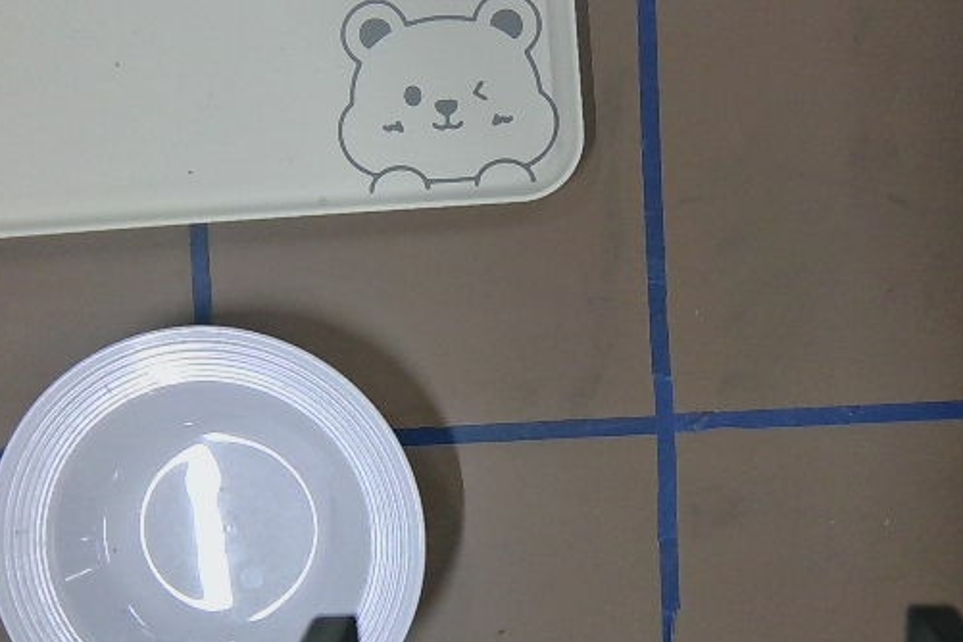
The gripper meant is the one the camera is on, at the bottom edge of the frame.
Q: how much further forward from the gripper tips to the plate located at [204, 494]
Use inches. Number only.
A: 12.2
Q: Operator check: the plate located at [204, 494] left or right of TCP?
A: left
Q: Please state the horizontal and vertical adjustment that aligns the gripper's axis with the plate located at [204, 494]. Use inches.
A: left: 8.0, then down: 2.8
